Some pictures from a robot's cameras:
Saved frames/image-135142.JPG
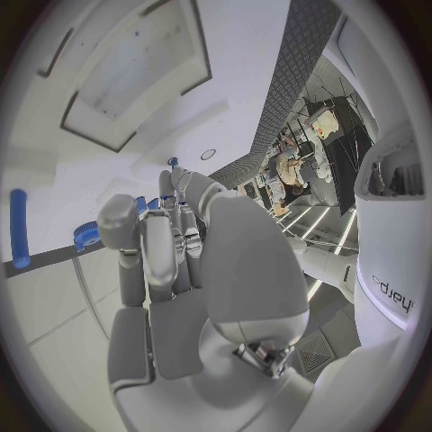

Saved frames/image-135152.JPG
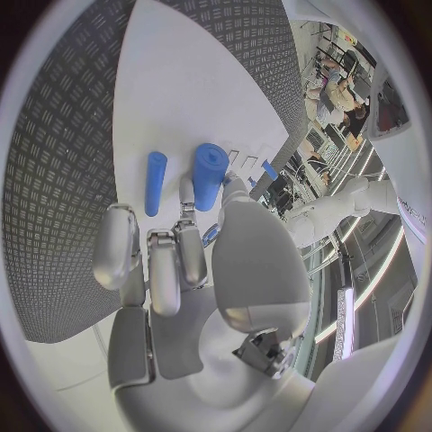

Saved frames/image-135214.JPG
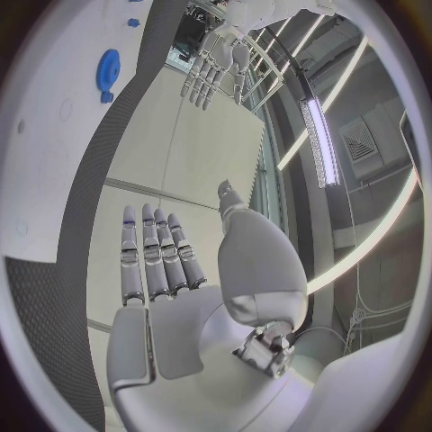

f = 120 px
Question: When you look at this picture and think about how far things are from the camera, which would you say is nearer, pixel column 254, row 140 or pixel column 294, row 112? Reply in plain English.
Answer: Closer: pixel column 254, row 140

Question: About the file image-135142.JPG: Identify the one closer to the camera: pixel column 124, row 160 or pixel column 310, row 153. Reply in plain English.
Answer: It looks like pixel column 124, row 160 is nearer.

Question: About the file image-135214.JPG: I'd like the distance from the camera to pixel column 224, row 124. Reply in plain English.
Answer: Depth: 904 millimetres.

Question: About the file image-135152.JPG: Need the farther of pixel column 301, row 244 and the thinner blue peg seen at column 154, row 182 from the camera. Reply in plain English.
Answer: Pixel column 301, row 244 is further away.

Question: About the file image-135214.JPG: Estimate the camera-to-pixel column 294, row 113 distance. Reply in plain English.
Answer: That's 1535 millimetres.

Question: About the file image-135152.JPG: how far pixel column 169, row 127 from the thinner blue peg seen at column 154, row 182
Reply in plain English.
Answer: Close to 35 millimetres.

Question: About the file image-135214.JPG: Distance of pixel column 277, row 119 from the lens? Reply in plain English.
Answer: Roughly 1808 millimetres.

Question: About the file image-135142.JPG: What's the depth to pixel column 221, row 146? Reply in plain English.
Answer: Looks like 159 millimetres.

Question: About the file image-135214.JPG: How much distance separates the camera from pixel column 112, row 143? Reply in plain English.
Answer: 241 millimetres.

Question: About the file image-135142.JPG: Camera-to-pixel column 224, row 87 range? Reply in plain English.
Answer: Looks like 73 millimetres.

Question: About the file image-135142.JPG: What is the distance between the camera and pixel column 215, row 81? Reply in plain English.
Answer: Approximately 66 millimetres.

